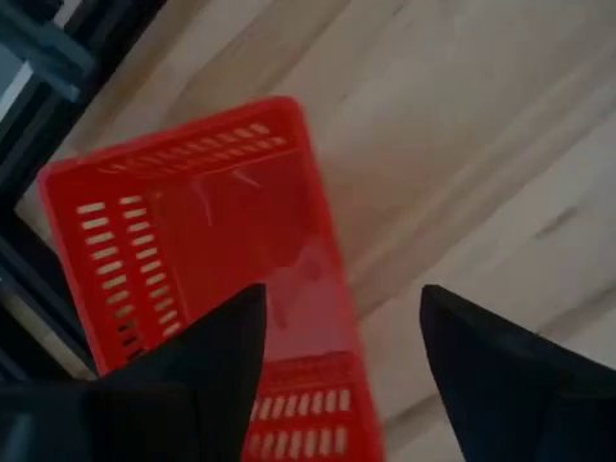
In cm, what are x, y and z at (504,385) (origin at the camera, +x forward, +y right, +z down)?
(6.9, 3.3, 2.6)

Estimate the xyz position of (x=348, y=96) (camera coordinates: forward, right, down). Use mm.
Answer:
(198, 19, -64)

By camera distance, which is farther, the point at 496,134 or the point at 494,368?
the point at 496,134

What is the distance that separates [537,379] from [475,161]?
0.146m

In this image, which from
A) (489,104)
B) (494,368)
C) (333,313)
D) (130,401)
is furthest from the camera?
(333,313)

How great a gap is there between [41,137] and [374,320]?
202 millimetres

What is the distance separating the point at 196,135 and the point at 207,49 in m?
0.072

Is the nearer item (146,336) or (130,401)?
(130,401)

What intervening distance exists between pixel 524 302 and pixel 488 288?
0.058 ft

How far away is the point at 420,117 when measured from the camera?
0.192m

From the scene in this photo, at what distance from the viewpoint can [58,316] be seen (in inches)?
9.34

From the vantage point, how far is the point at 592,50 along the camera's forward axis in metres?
0.172

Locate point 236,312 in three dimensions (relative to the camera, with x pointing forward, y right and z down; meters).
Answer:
(0.084, -0.014, 0.017)

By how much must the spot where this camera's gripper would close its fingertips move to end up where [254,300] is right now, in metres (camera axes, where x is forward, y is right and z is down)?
(-0.017, -0.023, -0.005)

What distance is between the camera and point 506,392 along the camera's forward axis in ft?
0.224

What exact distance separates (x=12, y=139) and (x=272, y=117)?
162 millimetres

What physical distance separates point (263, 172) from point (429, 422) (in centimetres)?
15.7

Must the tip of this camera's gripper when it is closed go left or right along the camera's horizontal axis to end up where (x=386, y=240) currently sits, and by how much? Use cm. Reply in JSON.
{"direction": "right", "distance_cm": 2.7}

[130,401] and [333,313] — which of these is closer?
[130,401]

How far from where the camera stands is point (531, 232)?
0.190m

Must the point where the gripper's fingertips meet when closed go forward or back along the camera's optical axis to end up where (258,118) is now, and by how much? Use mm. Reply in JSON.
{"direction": "forward", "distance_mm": 46}

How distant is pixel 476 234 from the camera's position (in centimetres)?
19.5

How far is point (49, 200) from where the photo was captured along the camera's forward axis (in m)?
0.178

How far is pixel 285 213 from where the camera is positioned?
0.694 feet

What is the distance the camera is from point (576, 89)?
17.6cm

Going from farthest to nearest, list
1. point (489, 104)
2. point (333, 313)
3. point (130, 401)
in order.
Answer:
point (333, 313) > point (489, 104) > point (130, 401)

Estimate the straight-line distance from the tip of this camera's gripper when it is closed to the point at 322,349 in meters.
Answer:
0.119
